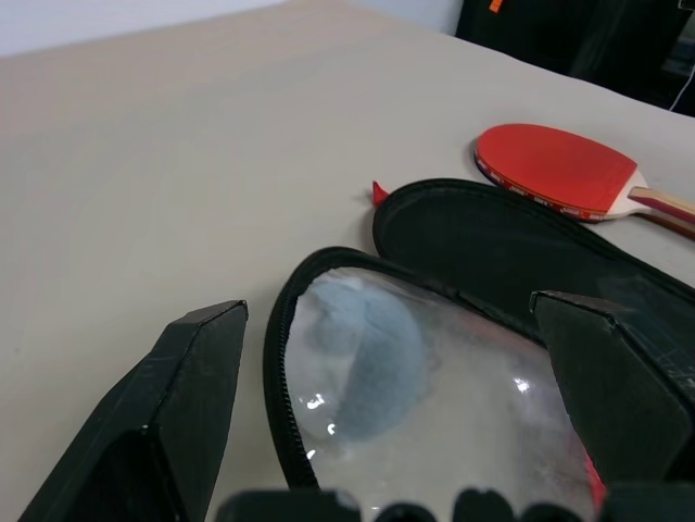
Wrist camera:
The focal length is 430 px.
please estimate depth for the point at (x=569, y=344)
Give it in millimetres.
Depth: 88 millimetres.

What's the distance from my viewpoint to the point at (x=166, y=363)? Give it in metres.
Approximately 0.068 metres.

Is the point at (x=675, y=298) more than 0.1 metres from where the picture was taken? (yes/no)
yes

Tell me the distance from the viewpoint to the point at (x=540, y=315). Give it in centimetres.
10.2 centimetres from the camera.

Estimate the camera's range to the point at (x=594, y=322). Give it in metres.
Depth: 0.079 metres.

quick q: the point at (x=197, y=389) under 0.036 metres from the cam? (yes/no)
no

